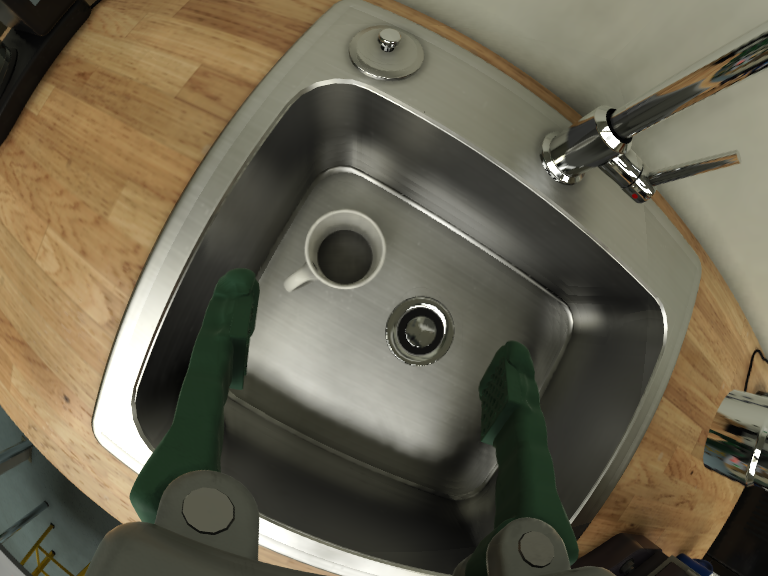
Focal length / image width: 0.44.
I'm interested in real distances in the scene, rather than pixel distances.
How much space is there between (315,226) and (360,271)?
0.11m

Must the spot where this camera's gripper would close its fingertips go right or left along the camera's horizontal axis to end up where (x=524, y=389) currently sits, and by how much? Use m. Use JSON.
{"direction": "right", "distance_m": 0.053}

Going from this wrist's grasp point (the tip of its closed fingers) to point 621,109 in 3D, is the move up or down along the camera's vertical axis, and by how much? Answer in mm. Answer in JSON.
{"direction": "up", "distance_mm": 148}

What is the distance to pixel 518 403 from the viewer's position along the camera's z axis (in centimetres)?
10.1

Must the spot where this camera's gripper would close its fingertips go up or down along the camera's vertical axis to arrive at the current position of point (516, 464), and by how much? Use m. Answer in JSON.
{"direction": "down", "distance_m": 0.030}

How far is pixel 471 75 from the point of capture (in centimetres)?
26.2

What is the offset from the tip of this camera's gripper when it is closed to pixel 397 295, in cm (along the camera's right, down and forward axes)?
(2.0, -1.0, 29.2)

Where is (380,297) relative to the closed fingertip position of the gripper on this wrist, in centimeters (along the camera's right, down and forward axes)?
(-0.2, -0.8, 29.0)

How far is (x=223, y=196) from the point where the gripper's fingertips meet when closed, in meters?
0.18

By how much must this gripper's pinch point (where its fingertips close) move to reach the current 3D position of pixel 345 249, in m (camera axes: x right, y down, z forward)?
(-0.045, -0.067, 0.278)

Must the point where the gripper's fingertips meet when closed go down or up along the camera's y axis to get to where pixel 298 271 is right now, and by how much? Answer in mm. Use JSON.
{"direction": "up", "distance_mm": 36}

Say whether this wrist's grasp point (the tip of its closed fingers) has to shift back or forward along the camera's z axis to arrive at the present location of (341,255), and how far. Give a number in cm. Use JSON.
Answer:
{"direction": "forward", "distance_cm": 27.7}

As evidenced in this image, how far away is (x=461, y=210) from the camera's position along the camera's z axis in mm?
383

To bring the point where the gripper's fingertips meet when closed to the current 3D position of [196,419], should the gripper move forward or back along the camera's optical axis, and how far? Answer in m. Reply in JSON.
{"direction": "back", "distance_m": 0.073}

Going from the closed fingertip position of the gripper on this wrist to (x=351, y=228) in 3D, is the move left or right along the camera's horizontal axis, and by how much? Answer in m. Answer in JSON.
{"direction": "left", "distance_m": 0.037}

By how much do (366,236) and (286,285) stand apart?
11.6 centimetres

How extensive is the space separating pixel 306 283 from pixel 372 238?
9.2 cm

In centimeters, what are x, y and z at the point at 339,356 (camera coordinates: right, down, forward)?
(-5.6, 8.7, 41.7)

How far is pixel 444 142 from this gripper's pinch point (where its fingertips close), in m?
0.21

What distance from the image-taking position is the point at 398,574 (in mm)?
251
